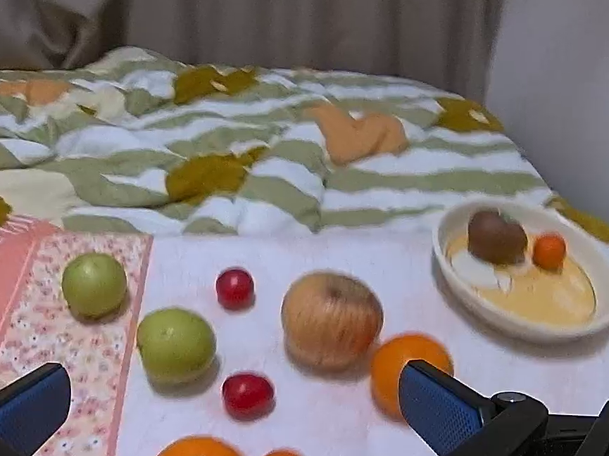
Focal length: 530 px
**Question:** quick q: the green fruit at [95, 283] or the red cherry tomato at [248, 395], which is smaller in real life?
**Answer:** the red cherry tomato

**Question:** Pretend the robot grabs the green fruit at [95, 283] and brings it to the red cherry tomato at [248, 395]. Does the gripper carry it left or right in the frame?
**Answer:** right

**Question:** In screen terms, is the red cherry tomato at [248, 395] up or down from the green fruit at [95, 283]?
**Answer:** down

